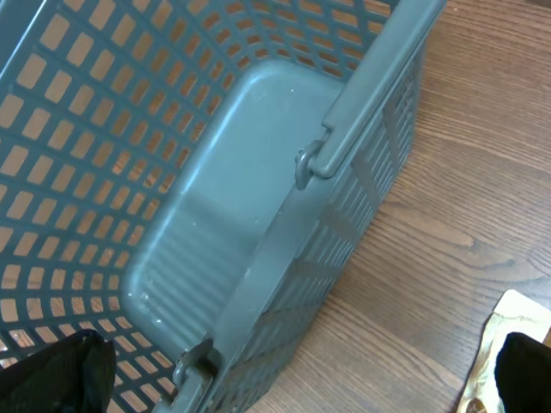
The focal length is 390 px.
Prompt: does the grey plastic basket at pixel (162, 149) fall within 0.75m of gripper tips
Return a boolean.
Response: True

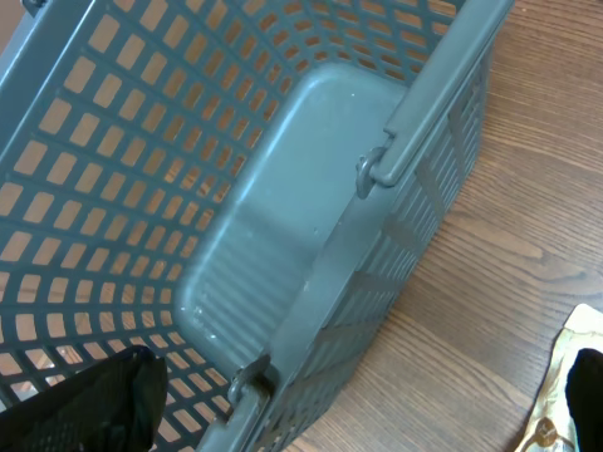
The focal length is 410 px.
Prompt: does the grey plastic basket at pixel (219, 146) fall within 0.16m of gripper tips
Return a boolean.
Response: False

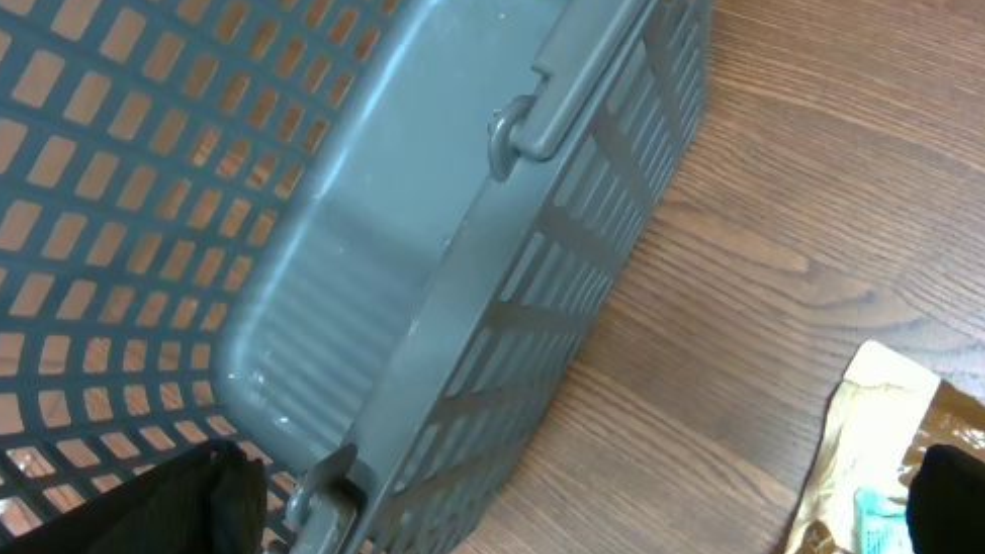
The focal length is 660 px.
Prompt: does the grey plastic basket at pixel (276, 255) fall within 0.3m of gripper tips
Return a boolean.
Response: False

